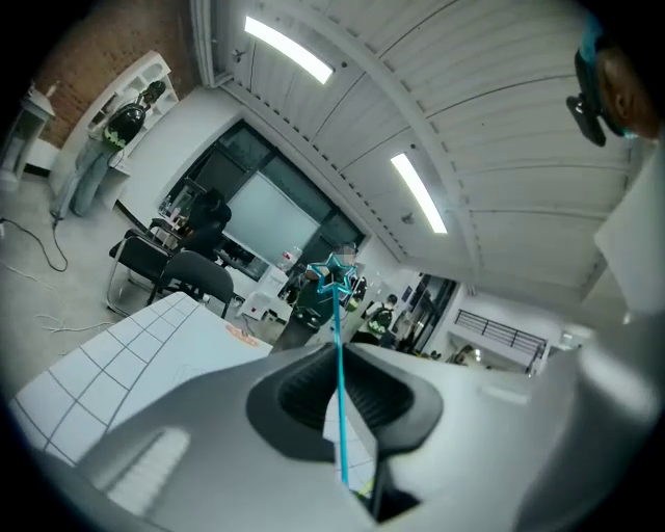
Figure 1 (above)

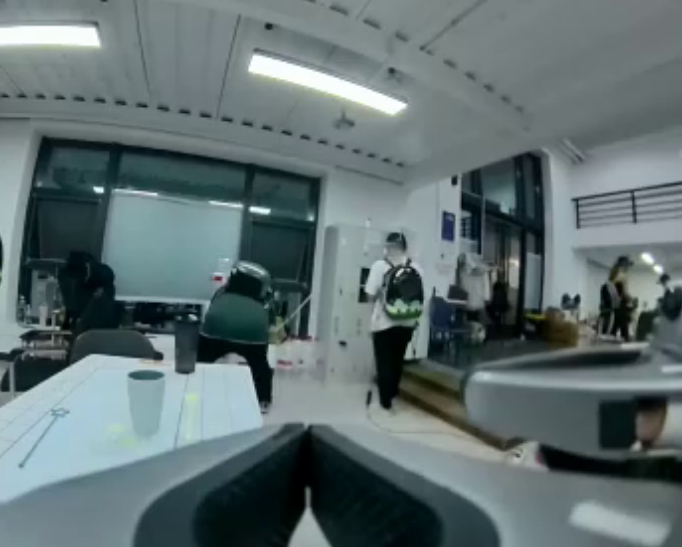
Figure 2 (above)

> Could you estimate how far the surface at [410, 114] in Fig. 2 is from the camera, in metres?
2.81 m
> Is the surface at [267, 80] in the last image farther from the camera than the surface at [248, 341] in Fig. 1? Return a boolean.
true
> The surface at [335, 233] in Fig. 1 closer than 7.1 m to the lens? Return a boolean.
true
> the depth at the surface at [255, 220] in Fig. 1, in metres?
2.55 m
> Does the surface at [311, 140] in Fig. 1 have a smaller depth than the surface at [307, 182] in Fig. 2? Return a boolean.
true
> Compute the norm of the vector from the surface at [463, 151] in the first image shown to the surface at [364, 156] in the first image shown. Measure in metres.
1.33 m
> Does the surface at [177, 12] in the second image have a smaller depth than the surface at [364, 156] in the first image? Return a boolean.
true
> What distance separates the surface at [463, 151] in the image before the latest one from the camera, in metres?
1.09 m
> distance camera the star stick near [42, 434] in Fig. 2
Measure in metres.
0.35 m
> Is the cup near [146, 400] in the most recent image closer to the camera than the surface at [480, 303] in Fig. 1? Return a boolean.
true
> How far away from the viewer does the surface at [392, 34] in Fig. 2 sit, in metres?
1.77 m
